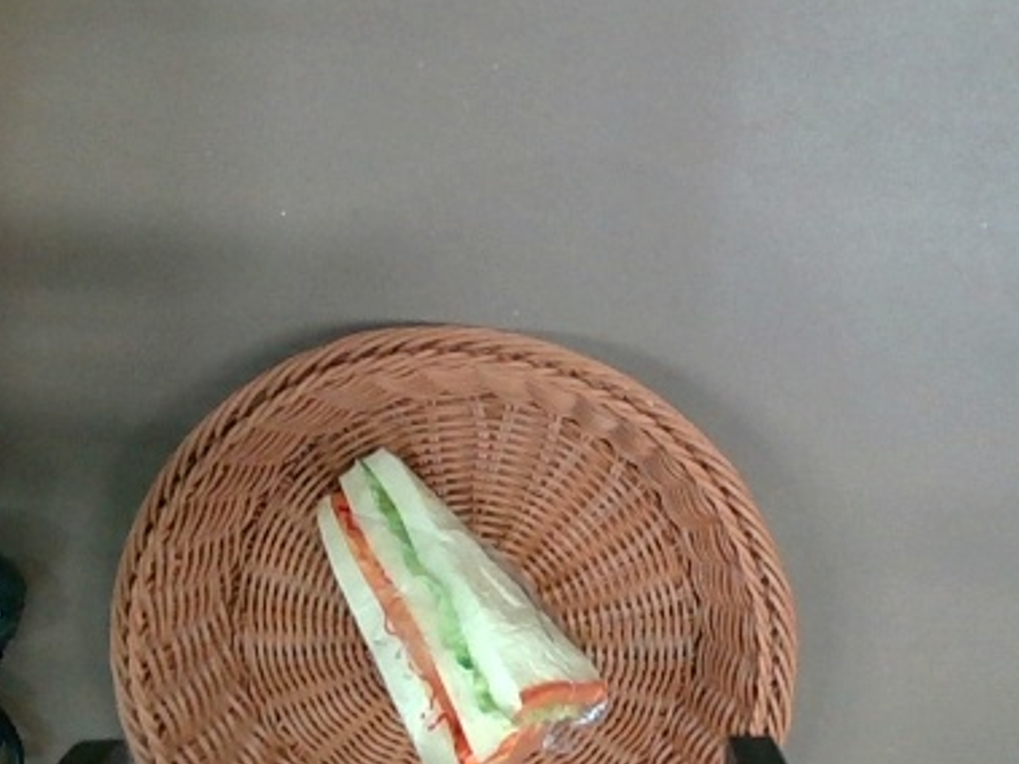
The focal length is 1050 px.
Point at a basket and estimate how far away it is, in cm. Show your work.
Location: (275, 757)
Edge pixels: (114, 644), (794, 644)
Apparent size = 794 - 114 = 680 px
True size ≈ 29.2 cm
Distance from the camera = focal length · true size / apparent size = 1050 · 29.2 / 680 = 45.1 cm
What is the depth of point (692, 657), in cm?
48.4
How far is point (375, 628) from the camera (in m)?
0.410
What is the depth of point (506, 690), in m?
0.382
